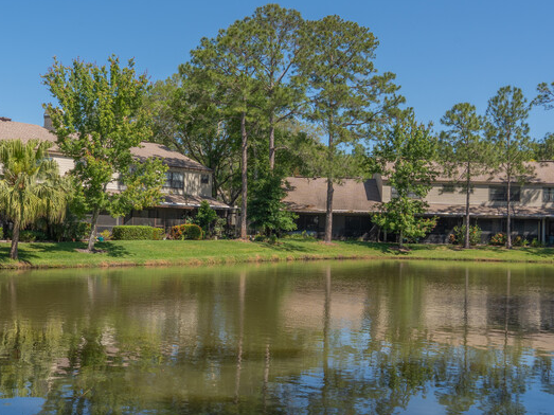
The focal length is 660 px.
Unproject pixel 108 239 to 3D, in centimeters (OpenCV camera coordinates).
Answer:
(-1109, 212, 4254)

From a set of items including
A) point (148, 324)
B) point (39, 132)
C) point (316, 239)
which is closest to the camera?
point (148, 324)

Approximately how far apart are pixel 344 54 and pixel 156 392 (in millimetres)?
45838

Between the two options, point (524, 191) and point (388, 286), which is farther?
point (524, 191)

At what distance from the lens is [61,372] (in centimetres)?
1200

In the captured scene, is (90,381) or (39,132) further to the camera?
(39,132)

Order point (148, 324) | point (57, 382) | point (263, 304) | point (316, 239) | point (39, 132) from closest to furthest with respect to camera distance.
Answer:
point (57, 382)
point (148, 324)
point (263, 304)
point (39, 132)
point (316, 239)

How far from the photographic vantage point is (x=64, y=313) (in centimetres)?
1861

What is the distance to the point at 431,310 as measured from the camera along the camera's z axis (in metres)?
22.1

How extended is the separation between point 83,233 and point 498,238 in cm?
3653

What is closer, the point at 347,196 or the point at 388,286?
the point at 388,286

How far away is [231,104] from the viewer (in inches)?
1960

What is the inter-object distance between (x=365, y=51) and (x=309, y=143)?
8.71 metres

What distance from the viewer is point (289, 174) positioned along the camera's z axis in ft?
195

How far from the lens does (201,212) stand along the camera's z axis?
5042cm

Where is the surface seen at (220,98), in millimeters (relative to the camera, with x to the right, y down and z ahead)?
(-4360, -8360, 50369)

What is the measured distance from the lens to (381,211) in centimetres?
5759

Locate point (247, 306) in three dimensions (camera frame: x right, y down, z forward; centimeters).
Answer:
(-100, 328, 2174)

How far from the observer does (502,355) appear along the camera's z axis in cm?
1513

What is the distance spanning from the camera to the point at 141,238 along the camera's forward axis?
4431 centimetres

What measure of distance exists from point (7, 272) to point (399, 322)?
19662 mm

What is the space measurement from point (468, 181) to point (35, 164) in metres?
37.5

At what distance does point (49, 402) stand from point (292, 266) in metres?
32.4
